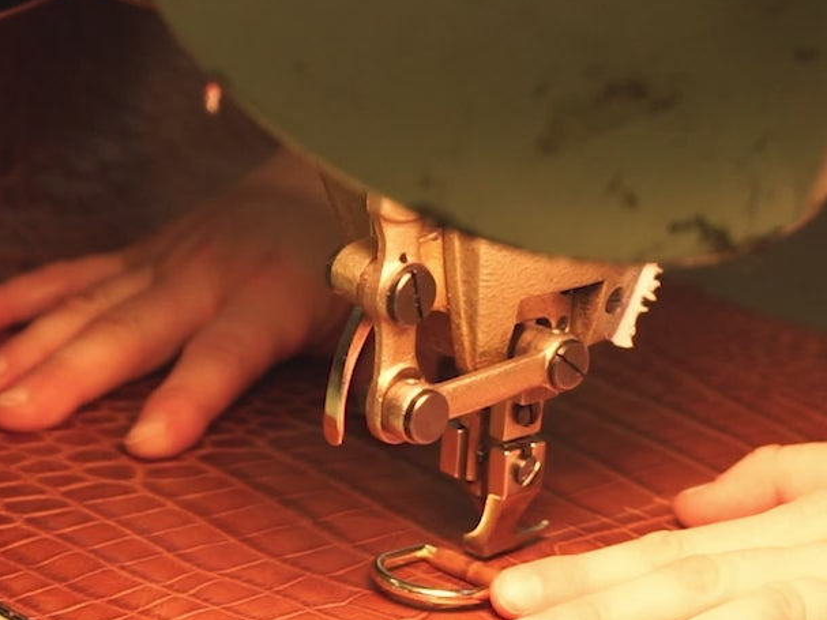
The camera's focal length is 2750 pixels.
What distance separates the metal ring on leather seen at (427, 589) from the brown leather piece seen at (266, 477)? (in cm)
About 8.5 cm, straight-line.
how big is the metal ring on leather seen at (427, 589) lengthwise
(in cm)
Probably 2.9 cm.
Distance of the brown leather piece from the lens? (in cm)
72.7 cm from the camera.
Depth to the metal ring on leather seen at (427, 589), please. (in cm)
Around 66.1 cm.
